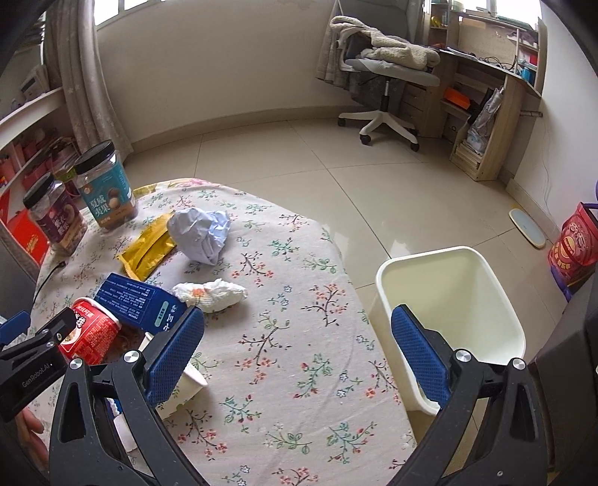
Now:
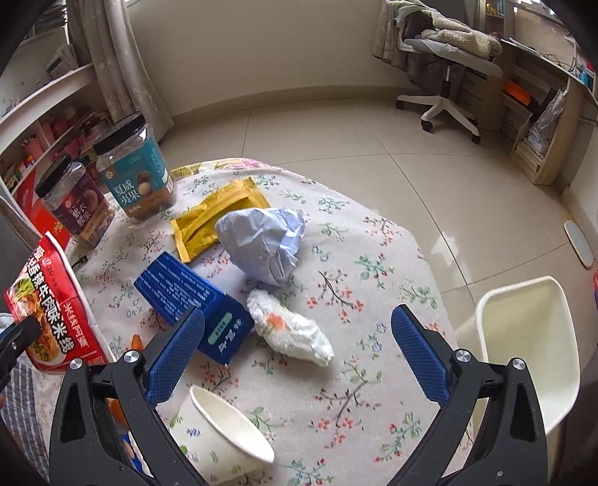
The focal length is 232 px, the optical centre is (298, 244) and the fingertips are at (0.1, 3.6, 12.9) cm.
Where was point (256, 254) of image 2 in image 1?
[193, 238]
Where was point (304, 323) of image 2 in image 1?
[222, 285]
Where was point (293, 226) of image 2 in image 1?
[222, 222]
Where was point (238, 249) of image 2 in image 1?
[181, 236]
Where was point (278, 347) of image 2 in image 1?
[205, 308]
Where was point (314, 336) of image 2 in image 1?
[233, 292]
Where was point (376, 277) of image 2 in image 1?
[284, 254]
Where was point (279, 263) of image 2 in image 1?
[209, 245]
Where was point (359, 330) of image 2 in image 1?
[270, 290]
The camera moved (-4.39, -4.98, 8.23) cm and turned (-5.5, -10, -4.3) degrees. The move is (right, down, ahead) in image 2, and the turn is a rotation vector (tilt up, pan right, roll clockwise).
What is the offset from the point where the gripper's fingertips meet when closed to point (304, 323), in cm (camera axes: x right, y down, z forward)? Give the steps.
Same point in image 1: (222, 285)
Lens distortion: small
Corrected for the turn = (222, 285) rotated by (5.5, 10, 4.3) degrees = (264, 257)
Shift in y = 257 - 323 = -66 px
Pixels from centre = 257 - 244 = 13 px
Depth = (focal length * move down - pixels from centre * move ahead) / shift = (232 * (-4.98) - 13 * 8.23) / (-66) = (-1155.36 - 106.99) / (-66) = -1262.35 / (-66) = 19.1 cm
Right of the camera: about 0.5 cm
Down from the camera: about 6.9 cm
Offset = (right, down, depth) - fingertips = (0.5, 6.9, 19.1) - (0.1, 3.6, 12.9) = (0.4, 3.3, 6.2) cm
Between the fingers? no
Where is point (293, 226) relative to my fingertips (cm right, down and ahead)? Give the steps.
Same point in image 1: (222, 222)
Lens distortion: too large to triangulate
Depth: about 24.3 cm
Right of the camera = (x - centre x) * depth / focal length = (293 - 298) * 24.3 / 232 = -0.5 cm
Down from the camera = (y - centre y) * depth / focal length = (226 - 244) * 24.3 / 232 = -1.9 cm
Offset = (right, down, depth) - fingertips = (-0.5, -1.9, 24.3) - (0.1, 3.6, 12.9) = (-0.6, -5.5, 11.4) cm
Between the fingers? no
